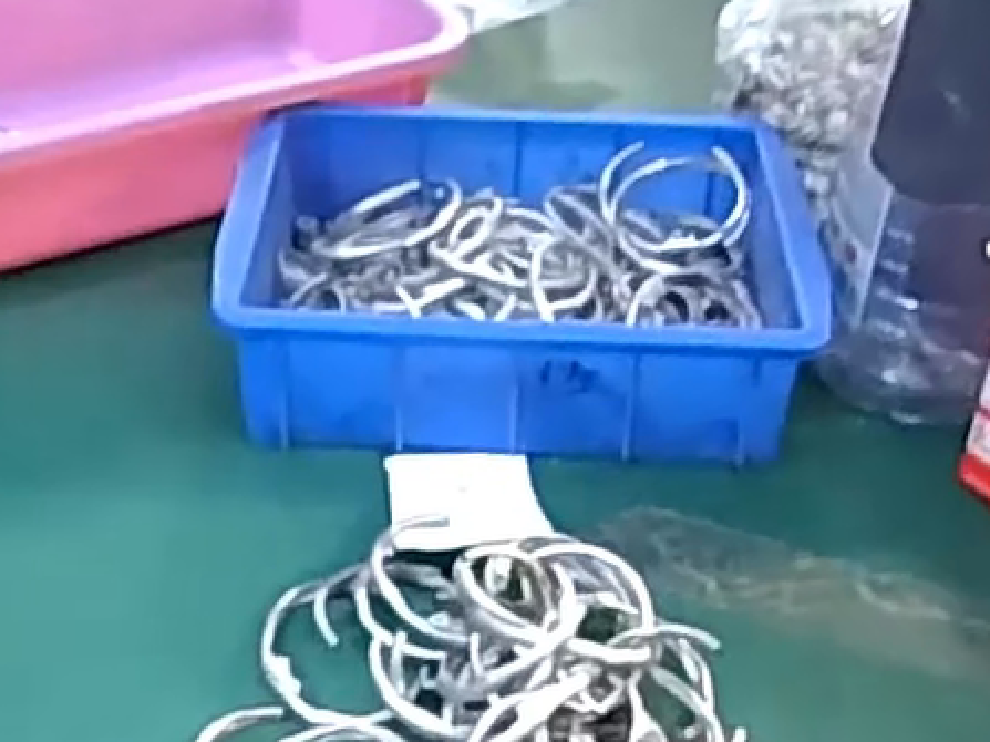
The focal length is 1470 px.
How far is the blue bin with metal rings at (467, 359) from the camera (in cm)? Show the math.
Opposite edges: (209, 277), (831, 297)
Real size: about 27.4 cm
Apparent size = sqrt((831 - 209)^2 + (297 - 277)^2) = 622 px
Distance = focal length * real size / apparent size = 1470 * 27.4 / 622 = 64.8 cm
